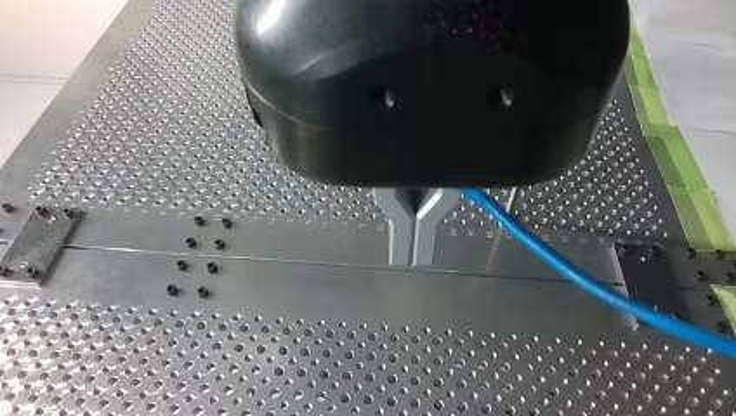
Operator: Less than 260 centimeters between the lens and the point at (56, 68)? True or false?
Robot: True
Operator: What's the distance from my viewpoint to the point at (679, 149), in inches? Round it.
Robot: 26 inches
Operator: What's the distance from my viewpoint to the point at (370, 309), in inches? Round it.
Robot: 20 inches
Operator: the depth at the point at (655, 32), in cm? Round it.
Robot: 87 centimeters
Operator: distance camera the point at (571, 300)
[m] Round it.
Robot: 0.52 meters
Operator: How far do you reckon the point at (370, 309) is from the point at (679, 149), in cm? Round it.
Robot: 46 centimeters
